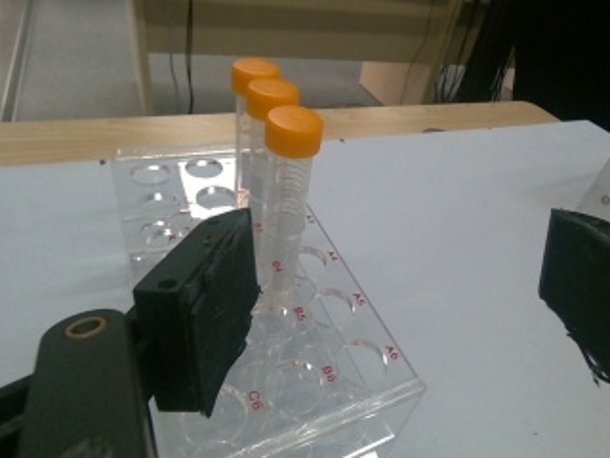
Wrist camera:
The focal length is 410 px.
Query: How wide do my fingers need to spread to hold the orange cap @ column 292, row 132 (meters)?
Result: 0.019 m
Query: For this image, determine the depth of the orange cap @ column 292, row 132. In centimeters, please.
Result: 14.2 cm
